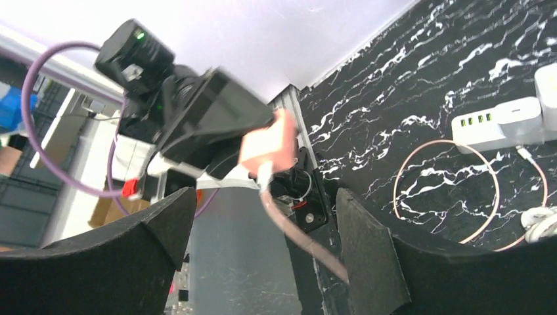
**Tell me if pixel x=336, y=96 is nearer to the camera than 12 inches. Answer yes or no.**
No.

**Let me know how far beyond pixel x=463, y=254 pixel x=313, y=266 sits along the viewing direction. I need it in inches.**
19.2

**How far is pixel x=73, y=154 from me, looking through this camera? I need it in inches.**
87.9

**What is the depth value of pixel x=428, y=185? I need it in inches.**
17.6

